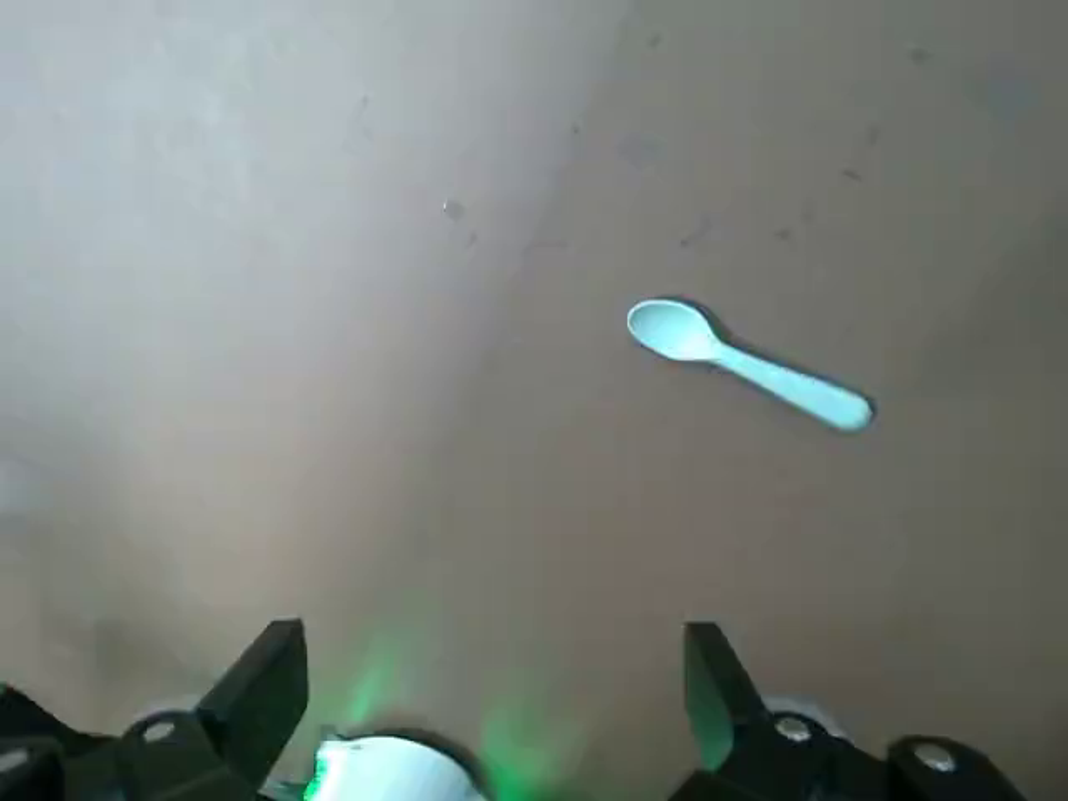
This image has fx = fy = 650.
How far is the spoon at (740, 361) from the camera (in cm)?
40.0
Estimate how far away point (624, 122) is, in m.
0.339
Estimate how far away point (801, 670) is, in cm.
50.8
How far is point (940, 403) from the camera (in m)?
0.383
